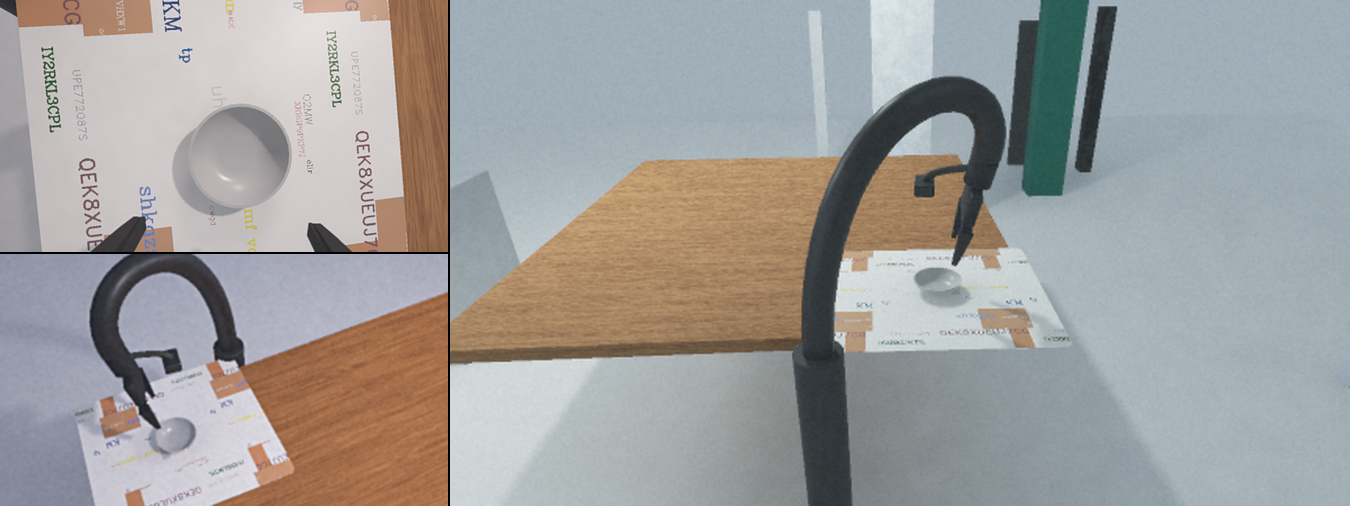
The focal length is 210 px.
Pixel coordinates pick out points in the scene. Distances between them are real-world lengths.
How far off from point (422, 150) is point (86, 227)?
0.40m

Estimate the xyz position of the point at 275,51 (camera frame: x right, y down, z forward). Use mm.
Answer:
(59, -85, 239)

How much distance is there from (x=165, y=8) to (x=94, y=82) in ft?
0.36

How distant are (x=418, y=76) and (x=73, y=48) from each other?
1.302 ft

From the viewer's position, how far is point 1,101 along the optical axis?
80.9 centimetres

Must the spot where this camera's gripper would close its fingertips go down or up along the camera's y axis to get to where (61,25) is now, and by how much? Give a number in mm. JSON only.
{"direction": "up", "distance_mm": 166}

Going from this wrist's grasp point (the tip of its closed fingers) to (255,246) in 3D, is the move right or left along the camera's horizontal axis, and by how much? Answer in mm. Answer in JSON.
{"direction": "right", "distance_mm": 35}

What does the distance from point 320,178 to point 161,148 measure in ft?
0.60

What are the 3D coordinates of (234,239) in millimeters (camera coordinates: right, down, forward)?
(12, 128, 237)

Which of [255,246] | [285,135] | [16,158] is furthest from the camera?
[16,158]

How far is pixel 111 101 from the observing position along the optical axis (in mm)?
225

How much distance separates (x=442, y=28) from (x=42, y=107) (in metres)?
0.47

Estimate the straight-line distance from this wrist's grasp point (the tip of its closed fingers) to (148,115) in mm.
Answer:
148

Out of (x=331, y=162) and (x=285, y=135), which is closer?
(x=285, y=135)

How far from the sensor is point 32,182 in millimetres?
821

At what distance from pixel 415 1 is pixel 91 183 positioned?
1.409 feet

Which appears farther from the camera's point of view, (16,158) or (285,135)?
(16,158)

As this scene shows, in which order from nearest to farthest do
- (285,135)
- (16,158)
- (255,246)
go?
1. (285,135)
2. (255,246)
3. (16,158)

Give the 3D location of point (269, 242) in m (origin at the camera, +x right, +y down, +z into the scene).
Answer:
(0.052, 0.132, 0.240)

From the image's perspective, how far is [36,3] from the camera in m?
0.22

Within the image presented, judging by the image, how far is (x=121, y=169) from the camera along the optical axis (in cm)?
22.6

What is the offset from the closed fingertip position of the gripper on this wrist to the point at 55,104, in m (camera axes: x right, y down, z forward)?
(-0.177, -0.084, 0.091)

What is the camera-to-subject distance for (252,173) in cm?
23.3

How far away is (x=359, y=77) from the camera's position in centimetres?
24.8

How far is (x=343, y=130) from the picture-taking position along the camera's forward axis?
0.25 metres

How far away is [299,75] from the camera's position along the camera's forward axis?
242mm
